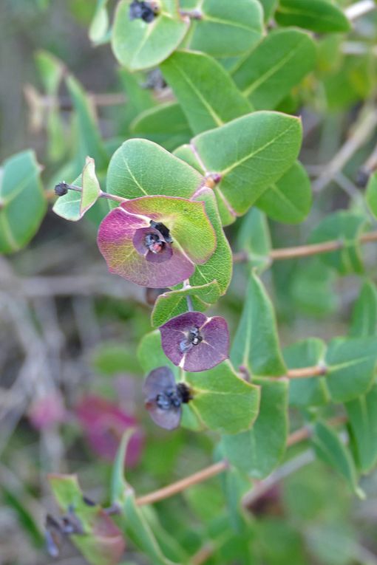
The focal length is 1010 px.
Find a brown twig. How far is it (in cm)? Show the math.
Pixel: (219, 469)
Opposite edges: (137, 503), (344, 417)
Apparent size = √((344 − 137)² + (503 − 417)²) = 224 px
True size ≈ 7.3 cm
Distance from the camera = focal length × true size ÷ apparent size = 1010 × 7.3 ÷ 224 = 32.9 cm
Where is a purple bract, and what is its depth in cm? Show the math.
Pixel: (196, 341)
Opposite edges: (161, 337), (228, 344)
Apparent size = √((228 − 161)² + (344 − 337)²) = 67 px
True size ≈ 1.7 cm
Distance from the camera = focal length × true size ÷ apparent size = 1010 × 1.7 ÷ 67 = 25.6 cm
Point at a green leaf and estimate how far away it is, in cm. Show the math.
Pixel: (249, 155)
Opposite edges: (215, 187), (299, 119)
Apparent size = √((299 − 215)² + (187 − 119)²) = 108 px
True size ≈ 2.9 cm
Distance from the camera = focal length × true size ÷ apparent size = 1010 × 2.9 ÷ 108 = 27.1 cm
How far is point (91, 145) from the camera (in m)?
0.351
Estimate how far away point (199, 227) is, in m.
0.242
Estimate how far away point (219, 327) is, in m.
0.248
